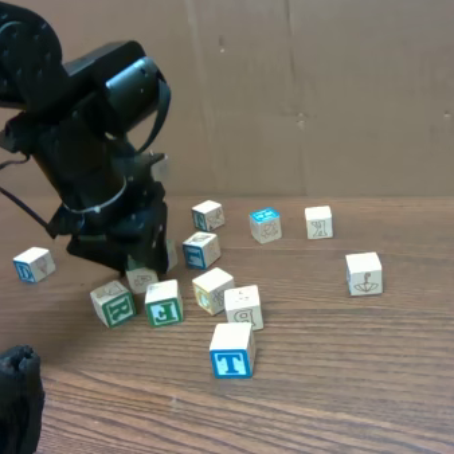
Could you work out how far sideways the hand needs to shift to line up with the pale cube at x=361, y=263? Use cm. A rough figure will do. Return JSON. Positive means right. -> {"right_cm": 8}
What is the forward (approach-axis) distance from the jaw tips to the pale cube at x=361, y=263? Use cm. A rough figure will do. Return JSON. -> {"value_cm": 28}
